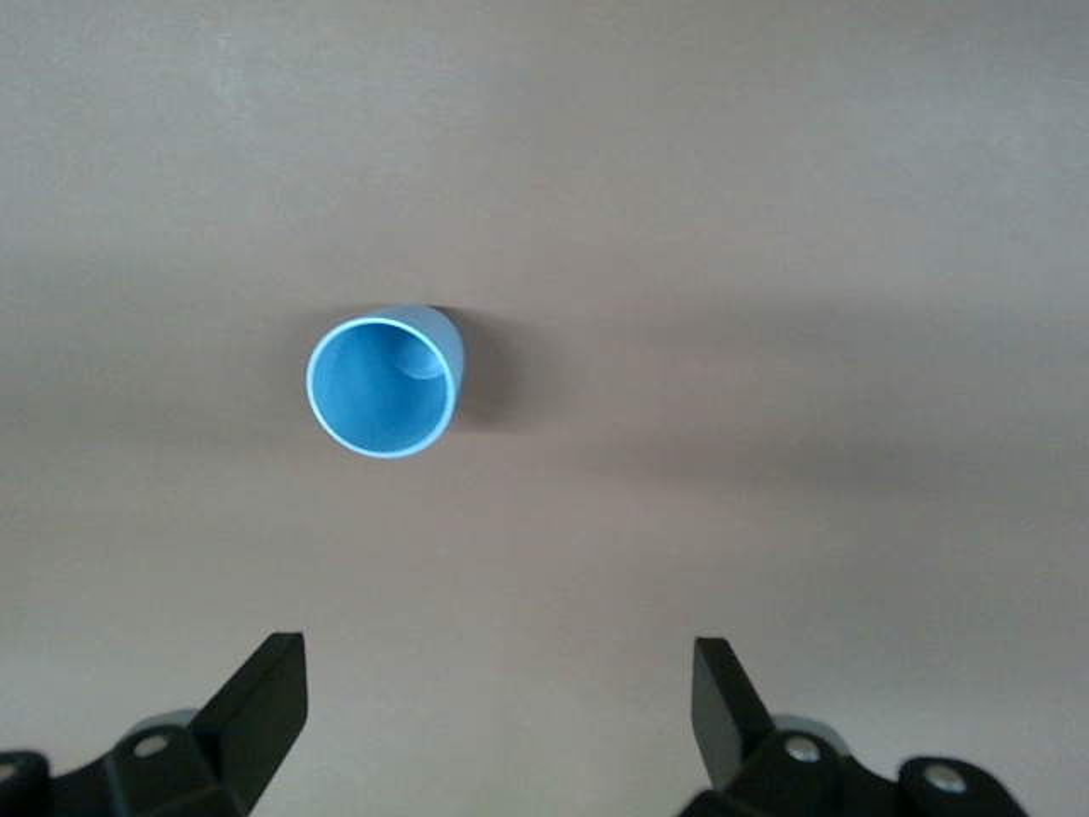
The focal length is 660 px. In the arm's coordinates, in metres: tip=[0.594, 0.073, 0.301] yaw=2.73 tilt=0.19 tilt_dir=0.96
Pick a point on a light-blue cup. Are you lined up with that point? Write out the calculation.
Light-blue cup: pixel (383, 373)
Where the gripper would land: (544, 367)
Offset right in the picture ≈ -0.106 m
Offset up in the picture ≈ 0.000 m
Picture right, in the arm's axes = (cos(yaw), sin(yaw)) = (cos(2.73), sin(2.73)) = (-0.916, 0.400)
Picture up, in the arm's axes = (-sin(yaw), cos(yaw)) = (-0.400, -0.916)
Move = offset right × picture right + offset up × picture up = -0.106 × (-0.916, 0.400) + 0.000 × (-0.400, -0.916) = (0.097, -0.042) m
New position = tip + move = (0.594, 0.073) + (0.097, -0.042) = (0.691, 0.031) m
Distance to move = √(0.097² + (-0.042)²) = 0.106 m
Lined up (within 0.02 m)? 0.106 ≥ 0.02, so no
